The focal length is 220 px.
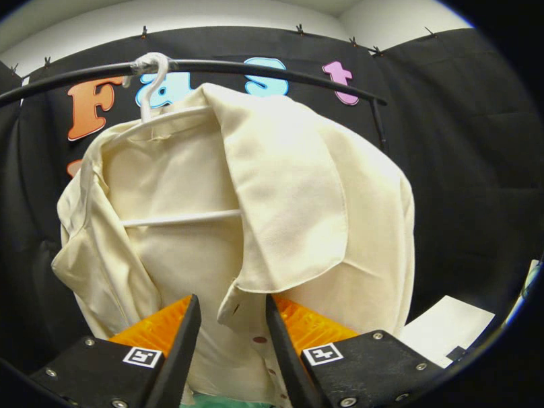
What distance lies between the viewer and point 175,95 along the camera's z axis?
66.8cm

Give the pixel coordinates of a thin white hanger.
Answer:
(146,108)

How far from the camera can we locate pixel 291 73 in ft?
0.81

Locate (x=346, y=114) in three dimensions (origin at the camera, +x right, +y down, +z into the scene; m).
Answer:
(0.380, -0.474, 0.910)

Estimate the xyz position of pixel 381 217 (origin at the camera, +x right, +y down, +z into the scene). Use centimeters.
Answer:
(6.8, 1.0, 11.9)

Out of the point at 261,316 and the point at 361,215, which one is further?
the point at 261,316

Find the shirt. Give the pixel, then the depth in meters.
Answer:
(234, 220), 0.161 meters

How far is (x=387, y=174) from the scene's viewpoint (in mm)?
118

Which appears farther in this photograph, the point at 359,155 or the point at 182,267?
the point at 182,267

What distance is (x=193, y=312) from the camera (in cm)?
12.1

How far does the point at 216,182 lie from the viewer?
163 millimetres

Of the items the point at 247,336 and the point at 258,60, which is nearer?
the point at 247,336

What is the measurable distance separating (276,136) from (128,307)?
9.67 inches

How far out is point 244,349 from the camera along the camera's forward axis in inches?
8.19

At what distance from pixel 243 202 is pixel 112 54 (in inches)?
44.26

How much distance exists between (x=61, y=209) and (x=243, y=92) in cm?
79.1

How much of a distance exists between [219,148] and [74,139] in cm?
85.2

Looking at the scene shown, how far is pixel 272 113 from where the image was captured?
11.8 centimetres

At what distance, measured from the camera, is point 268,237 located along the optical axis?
0.10m
